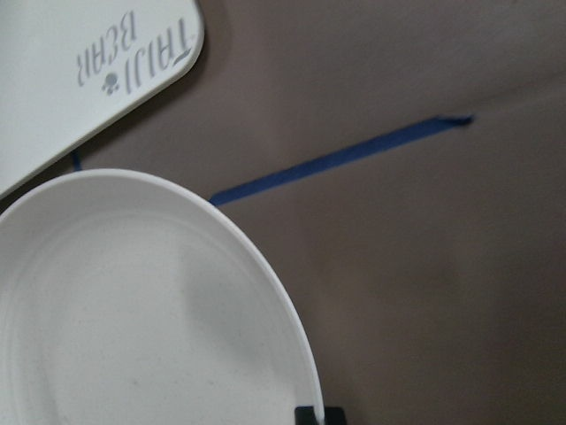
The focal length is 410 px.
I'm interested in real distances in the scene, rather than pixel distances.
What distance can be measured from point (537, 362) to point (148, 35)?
353mm

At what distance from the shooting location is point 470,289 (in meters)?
0.23

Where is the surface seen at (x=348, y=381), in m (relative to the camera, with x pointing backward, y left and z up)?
(-0.263, -0.042, -0.109)

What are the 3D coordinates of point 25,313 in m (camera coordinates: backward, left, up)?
(-0.221, 0.140, -0.056)

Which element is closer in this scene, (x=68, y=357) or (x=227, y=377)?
(x=227, y=377)

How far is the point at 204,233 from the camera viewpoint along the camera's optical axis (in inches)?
7.39

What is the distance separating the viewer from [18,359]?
8.81 inches

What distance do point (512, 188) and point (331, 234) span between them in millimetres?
108

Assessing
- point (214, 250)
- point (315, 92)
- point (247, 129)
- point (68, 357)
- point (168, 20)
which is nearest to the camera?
point (214, 250)

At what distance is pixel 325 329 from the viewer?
0.887ft

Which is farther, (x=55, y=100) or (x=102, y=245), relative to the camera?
(x=55, y=100)

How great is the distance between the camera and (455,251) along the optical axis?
235 mm

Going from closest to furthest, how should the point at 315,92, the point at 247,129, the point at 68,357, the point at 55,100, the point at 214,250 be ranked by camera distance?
the point at 214,250 → the point at 68,357 → the point at 315,92 → the point at 247,129 → the point at 55,100

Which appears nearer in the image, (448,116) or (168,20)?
(448,116)

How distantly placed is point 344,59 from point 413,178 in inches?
3.51

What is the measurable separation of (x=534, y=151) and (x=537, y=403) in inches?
5.28

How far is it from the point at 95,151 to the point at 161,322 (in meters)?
0.22

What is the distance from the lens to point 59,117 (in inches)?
15.15

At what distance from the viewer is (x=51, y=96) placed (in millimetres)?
390

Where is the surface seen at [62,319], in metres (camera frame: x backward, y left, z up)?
(-0.219, 0.119, -0.058)

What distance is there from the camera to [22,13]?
412mm

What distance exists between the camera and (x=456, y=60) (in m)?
0.23

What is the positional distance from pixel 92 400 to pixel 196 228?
0.371 feet
